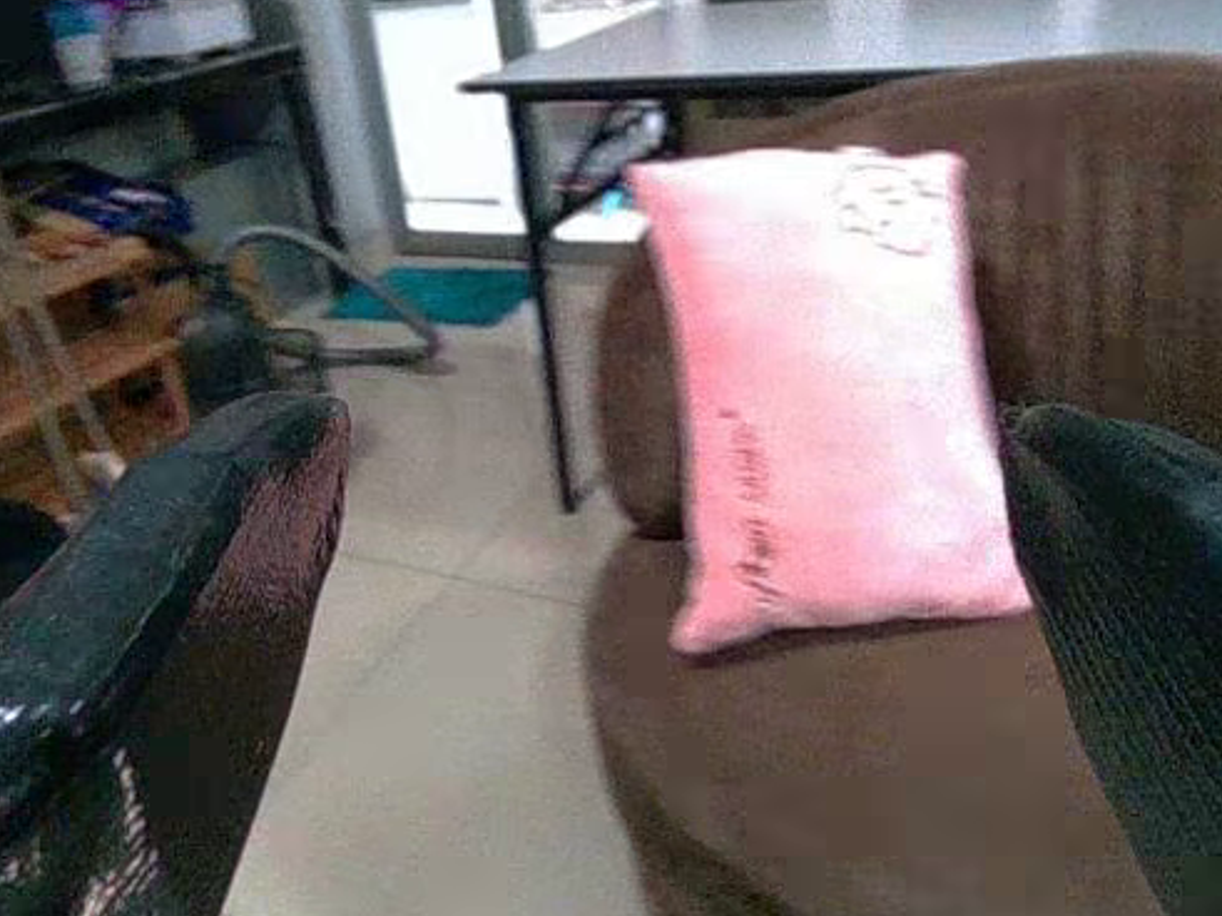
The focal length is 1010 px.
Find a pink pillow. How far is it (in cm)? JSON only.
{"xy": [827, 389], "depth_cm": 73.9}
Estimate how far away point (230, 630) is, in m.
0.072
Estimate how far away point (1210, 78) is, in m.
0.878
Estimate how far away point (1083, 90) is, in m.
0.909
